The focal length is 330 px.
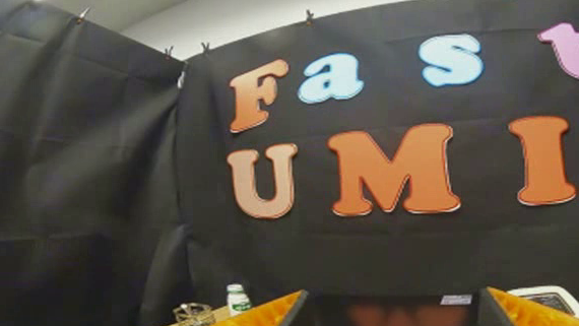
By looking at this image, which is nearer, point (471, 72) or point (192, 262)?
point (471, 72)

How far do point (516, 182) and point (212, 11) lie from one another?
227.0 cm

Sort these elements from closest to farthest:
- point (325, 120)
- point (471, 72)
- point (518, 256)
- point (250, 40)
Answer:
1. point (518, 256)
2. point (471, 72)
3. point (325, 120)
4. point (250, 40)

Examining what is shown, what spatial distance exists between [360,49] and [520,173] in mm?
699

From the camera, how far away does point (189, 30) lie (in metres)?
2.19

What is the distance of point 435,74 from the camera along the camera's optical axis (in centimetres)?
90.9

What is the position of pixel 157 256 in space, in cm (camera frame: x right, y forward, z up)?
(-53.9, 118.3, -39.0)

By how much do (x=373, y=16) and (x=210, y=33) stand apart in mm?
1375

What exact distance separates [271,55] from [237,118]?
1.014 feet

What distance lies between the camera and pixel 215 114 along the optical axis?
4.445ft

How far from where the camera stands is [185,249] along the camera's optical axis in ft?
4.15

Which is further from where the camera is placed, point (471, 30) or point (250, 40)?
point (250, 40)

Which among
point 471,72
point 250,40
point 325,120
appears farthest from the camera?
point 250,40

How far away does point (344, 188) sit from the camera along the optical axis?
3.293 feet

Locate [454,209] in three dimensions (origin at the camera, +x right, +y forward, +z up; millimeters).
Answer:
(446, 819, -148)

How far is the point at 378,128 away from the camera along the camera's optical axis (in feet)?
3.20

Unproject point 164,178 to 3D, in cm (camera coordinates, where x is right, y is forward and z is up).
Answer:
(-52.4, 130.1, -6.2)

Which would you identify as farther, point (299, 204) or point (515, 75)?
point (299, 204)

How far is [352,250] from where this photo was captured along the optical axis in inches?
37.97

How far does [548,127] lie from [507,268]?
1.565ft

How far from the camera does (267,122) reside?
120.5 centimetres

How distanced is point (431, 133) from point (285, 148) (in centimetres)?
48.8

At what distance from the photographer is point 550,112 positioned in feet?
2.32
